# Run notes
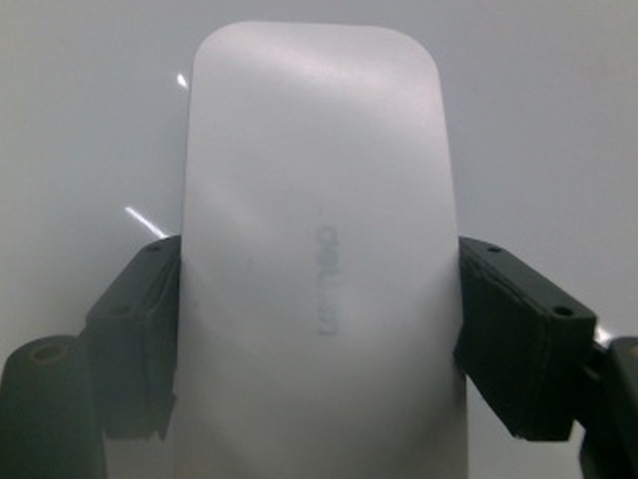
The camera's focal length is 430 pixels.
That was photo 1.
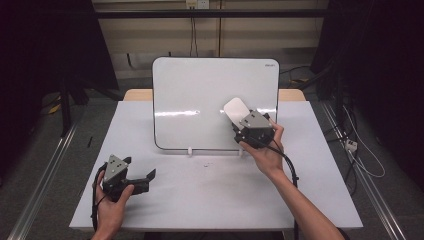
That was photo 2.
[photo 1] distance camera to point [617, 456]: 6.3 centimetres
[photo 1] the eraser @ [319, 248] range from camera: 8.8 centimetres
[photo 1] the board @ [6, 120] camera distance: 15.6 centimetres
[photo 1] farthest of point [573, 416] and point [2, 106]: point [2, 106]
